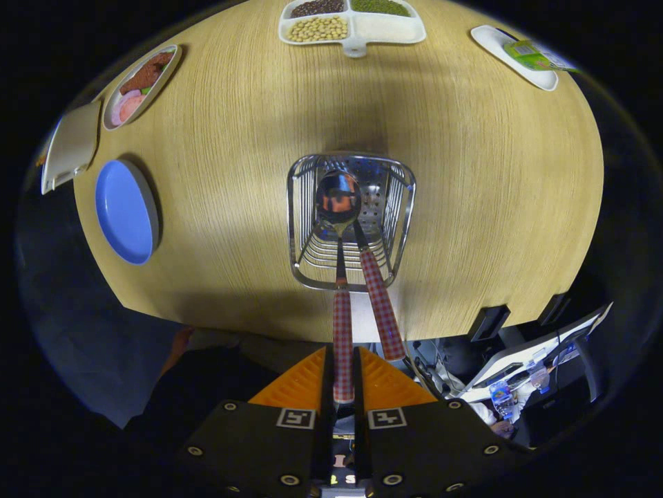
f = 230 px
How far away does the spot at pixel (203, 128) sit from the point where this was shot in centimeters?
18.8
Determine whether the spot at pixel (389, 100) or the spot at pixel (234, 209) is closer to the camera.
spot at pixel (389, 100)
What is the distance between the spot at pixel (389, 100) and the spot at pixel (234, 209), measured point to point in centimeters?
20.7
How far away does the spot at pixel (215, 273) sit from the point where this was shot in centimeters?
29.6
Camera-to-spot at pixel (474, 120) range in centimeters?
15.3
